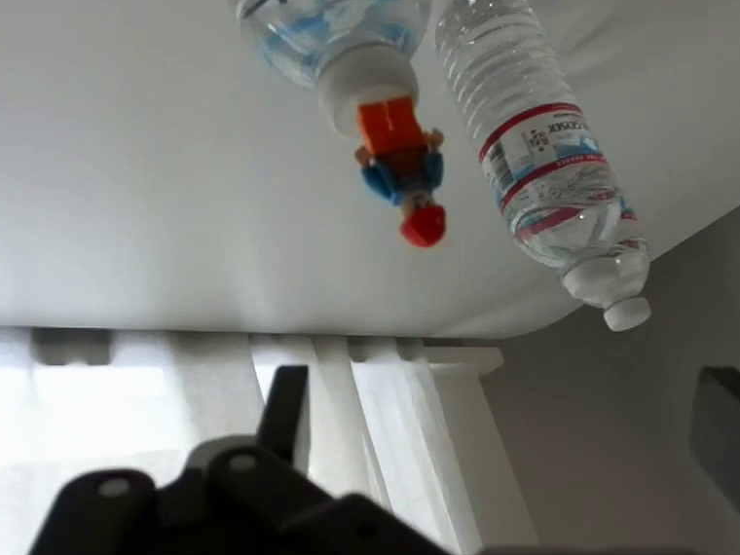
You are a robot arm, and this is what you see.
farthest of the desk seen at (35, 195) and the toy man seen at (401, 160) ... The desk
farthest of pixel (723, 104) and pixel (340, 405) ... Pixel (340, 405)
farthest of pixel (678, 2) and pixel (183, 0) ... Pixel (678, 2)
